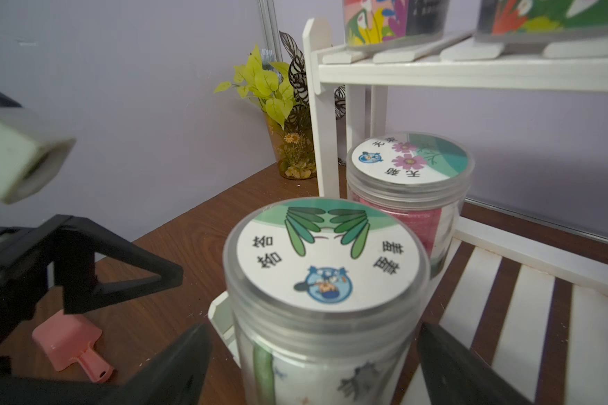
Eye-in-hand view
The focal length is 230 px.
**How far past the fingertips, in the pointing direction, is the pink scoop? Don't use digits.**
Five inches

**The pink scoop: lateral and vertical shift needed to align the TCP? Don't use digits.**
Thirteen inches left, eight inches down

